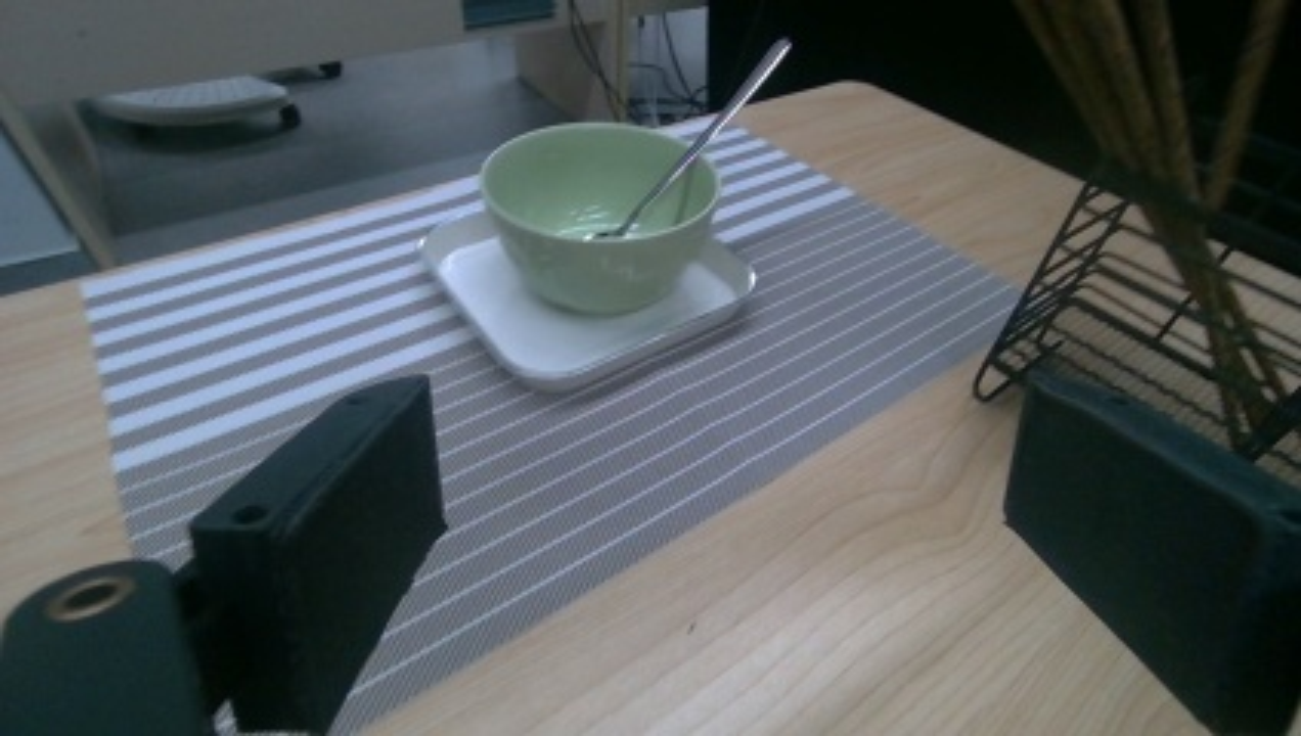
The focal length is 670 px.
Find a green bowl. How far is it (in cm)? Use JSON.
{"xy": [572, 176], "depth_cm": 38.0}
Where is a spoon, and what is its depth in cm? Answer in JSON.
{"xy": [777, 50], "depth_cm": 35.4}
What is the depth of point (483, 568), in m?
0.25
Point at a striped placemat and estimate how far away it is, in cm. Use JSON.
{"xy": [240, 329], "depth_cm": 33.7}
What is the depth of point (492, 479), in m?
0.28
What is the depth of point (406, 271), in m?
0.38
